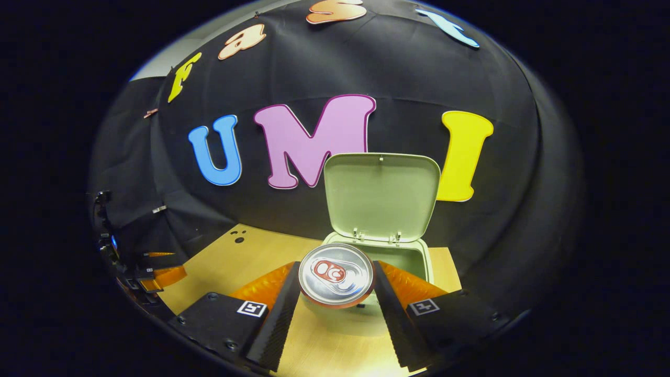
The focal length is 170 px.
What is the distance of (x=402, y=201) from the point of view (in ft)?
0.872

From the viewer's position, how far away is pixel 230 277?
1.531ft

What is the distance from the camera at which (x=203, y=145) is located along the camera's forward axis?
49.1 cm

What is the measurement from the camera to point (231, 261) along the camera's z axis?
55.6 cm

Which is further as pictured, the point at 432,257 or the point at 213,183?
the point at 213,183

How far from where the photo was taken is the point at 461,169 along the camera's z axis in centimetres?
35.9

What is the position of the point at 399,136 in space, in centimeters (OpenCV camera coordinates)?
(15.5, -15.9, 36.8)

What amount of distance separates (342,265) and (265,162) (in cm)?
47.2

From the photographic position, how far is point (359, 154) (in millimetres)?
245

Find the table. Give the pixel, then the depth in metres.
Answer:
(245, 256), 0.590 metres

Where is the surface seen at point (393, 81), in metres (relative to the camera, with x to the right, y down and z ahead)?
(0.138, -0.302, 0.295)

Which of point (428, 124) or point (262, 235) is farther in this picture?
point (262, 235)

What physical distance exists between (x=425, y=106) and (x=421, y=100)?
1.7 cm

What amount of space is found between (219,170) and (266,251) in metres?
0.425

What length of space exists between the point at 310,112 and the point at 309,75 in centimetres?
12.4

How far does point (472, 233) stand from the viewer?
0.462m

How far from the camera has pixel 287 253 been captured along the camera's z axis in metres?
0.623

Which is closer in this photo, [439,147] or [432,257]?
[439,147]
